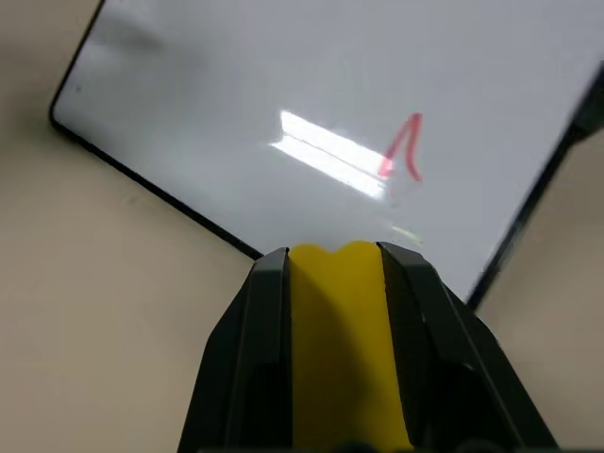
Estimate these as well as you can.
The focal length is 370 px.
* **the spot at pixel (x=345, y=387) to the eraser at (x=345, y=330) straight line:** 1.2 cm
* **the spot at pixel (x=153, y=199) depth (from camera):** 20.1 cm
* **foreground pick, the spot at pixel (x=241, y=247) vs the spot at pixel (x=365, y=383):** the spot at pixel (x=365, y=383)
